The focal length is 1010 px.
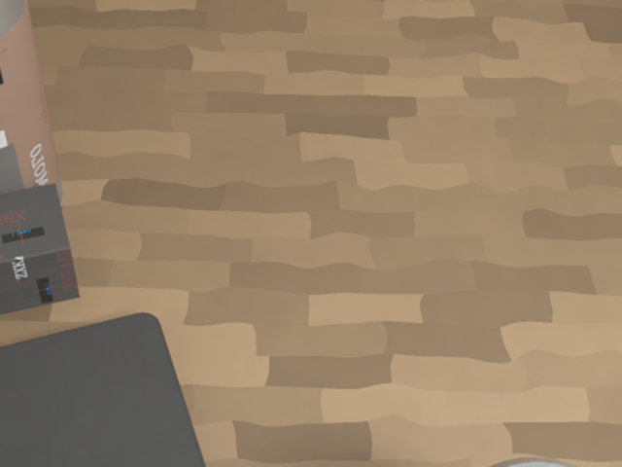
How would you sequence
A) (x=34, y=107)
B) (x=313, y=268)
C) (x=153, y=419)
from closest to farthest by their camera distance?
(x=153, y=419)
(x=34, y=107)
(x=313, y=268)

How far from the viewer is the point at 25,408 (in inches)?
18.31

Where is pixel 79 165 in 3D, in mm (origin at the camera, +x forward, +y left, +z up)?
(580, 133, 39)

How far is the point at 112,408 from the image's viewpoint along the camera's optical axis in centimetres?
46.8

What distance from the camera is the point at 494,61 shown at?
0.662 m

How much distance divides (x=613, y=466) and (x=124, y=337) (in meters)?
0.243

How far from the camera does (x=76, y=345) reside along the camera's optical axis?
488 millimetres

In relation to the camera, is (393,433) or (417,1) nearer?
(393,433)

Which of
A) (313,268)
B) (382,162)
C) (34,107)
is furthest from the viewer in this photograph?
(382,162)

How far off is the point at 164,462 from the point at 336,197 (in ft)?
0.634

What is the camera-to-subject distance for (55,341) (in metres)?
0.489

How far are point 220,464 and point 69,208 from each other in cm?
17.8

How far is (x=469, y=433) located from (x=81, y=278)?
0.215 m

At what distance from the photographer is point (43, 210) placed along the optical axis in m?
0.503

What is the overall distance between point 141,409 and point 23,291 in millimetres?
90

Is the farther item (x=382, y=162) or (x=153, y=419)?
(x=382, y=162)

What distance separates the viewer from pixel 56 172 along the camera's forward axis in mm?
546

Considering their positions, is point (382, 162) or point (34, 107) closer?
point (34, 107)

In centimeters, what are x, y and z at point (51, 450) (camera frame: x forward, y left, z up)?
(45.2, 11.7, -9.7)

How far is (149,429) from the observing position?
1.515 feet

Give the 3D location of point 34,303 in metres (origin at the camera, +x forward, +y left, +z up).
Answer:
(0.512, 0.140, -0.035)

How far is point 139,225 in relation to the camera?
0.555 m

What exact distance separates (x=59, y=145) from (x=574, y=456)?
13.13 inches
